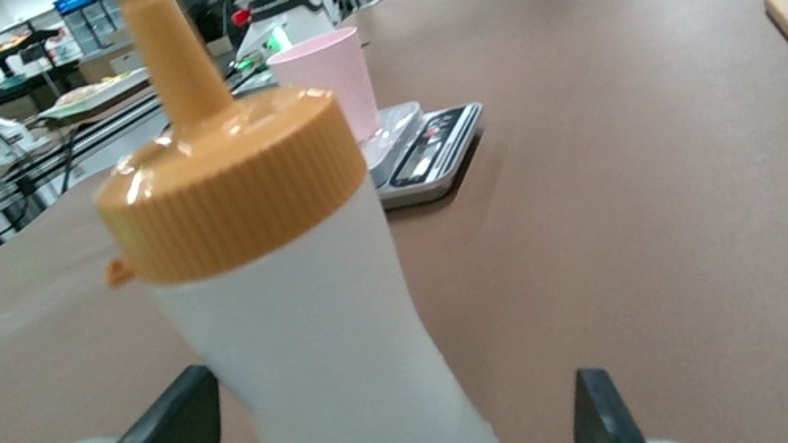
> how far left or right do the fingers have to go to be in line with the bottle at pixel column 329, row 363
12 millimeters left
